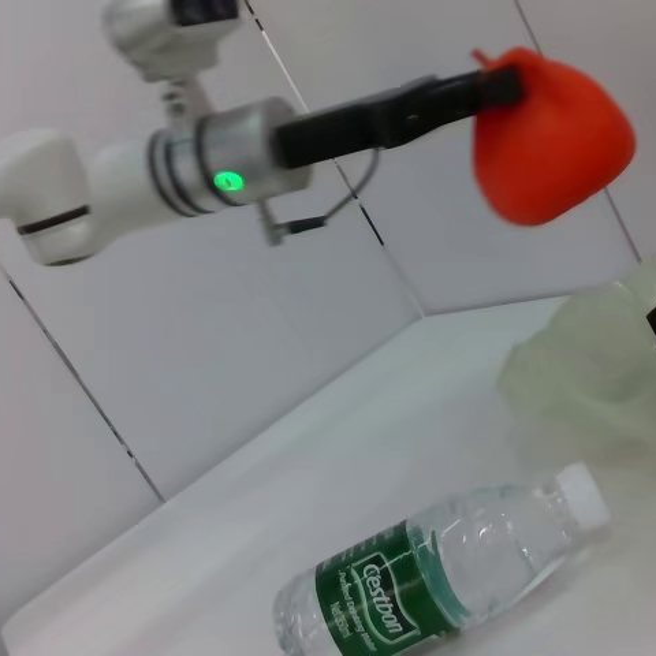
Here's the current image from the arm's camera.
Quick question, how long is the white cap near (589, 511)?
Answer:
About 33 millimeters.
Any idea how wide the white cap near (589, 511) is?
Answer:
About 16 millimeters.
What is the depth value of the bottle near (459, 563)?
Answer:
About 409 millimeters.
